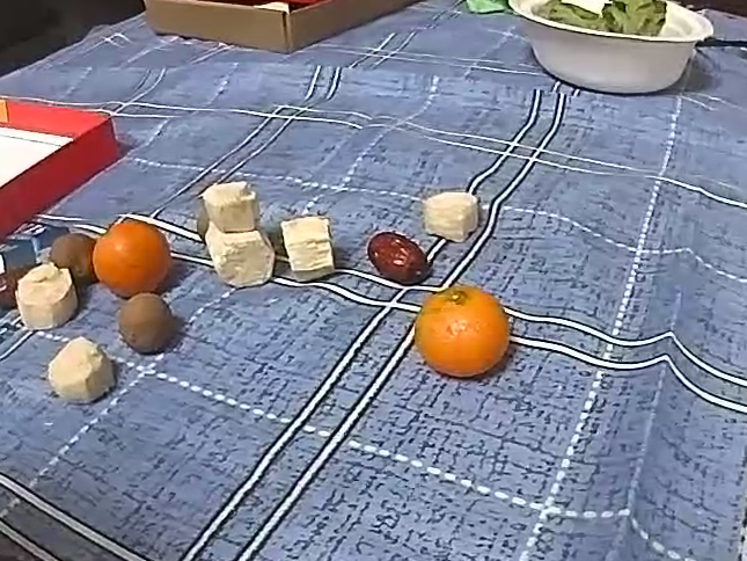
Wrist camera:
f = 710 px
Estimate the camera's range to the brown cardboard box located at 263,26. I need it in cm. A rough figure will do. Spell it out. fifty-five centimetres
width of the orange located at 462,329 (cm)? A rough figure will do. Spell it out. three centimetres
How far is the brown cardboard box located at 263,26 to the orange located at 462,329 (cm)? A rough figure will do. Spell it out. forty-three centimetres
